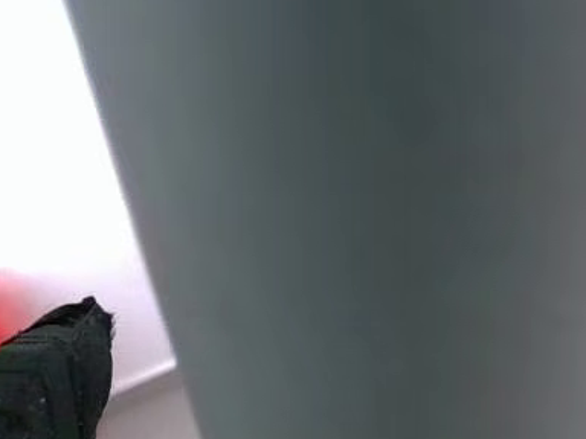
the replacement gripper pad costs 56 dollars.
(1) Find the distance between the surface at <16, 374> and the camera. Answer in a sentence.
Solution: Relative to the camera, the surface at <16, 374> sits at a depth of 7.2 cm.
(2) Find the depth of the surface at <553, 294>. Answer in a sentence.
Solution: The distance between the lens and the surface at <553, 294> is 3.4 cm.
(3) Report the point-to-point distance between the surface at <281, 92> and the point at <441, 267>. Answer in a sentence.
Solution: Going straight from the surface at <281, 92> to the point at <441, 267> covers 1.2 cm.
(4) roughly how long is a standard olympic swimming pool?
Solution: an olympic pool is 50 metres long.
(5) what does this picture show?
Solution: a blurry, plain grey surface fills most of the view, with a bright white area and a dark object at the left edge.
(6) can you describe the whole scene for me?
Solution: most of the frame is taken up by a smooth, out-of-focus grey surface with a slanted left edge. to the left of it is a very bright white area with a reddish patch by the frame's edge. a dark, rough-looking piece sits in the lower left corner.
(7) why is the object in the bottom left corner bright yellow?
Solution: it isn't yellow, the object in that corner is black or very dark.
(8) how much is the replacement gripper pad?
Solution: it costs 56 dollars.
